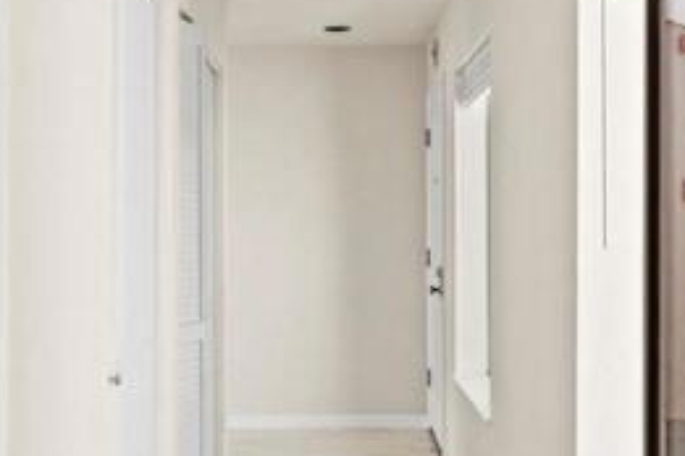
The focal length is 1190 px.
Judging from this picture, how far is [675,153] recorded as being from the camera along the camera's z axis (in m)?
2.73

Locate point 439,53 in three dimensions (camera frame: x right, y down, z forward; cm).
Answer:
(56, -100, 684)

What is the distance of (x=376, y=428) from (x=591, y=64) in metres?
5.26

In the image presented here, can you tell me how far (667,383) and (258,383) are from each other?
5324 millimetres

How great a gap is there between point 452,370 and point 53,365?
412 centimetres

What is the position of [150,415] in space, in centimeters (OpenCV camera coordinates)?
(-62, 60, 380)

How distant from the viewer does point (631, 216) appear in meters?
2.88

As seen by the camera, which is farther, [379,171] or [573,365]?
[379,171]

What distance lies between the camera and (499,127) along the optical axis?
4.30 meters

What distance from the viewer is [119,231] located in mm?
3197

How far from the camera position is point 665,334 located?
2.78 m

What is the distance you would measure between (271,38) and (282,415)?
249cm

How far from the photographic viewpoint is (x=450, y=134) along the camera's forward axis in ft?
20.5

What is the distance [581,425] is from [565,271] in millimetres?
409

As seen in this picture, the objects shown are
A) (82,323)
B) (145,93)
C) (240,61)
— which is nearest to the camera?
(82,323)

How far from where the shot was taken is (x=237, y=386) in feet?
25.9

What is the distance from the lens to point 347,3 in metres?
6.27

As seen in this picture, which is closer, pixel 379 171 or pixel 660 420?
pixel 660 420

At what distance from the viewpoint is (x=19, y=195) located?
2001 millimetres

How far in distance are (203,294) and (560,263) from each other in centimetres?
212

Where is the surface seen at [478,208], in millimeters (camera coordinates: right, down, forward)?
(696, -101, 6088)

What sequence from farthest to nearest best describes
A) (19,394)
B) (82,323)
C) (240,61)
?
(240,61) → (82,323) → (19,394)

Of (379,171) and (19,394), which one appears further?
(379,171)
